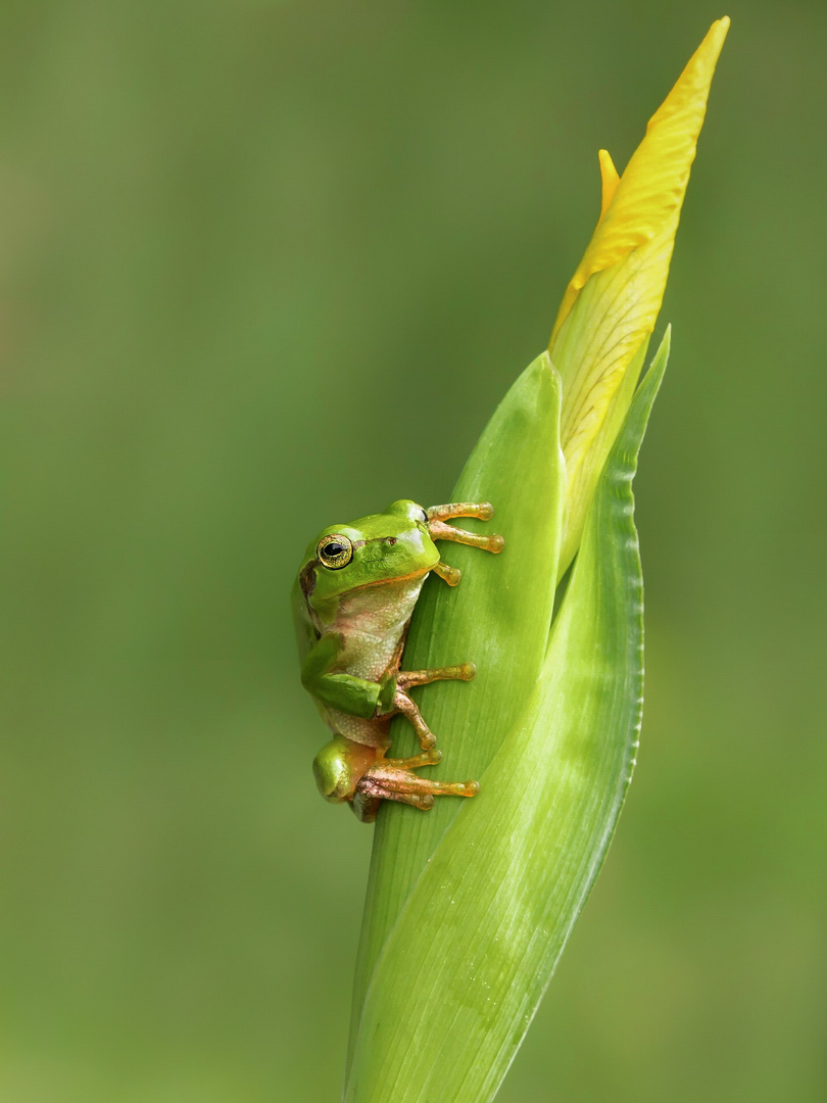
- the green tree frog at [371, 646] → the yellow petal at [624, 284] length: 54 millimetres
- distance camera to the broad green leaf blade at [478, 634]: 172 millimetres
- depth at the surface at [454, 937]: 168 millimetres
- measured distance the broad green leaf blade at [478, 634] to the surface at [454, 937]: 34 millimetres
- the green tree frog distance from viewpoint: 183 millimetres
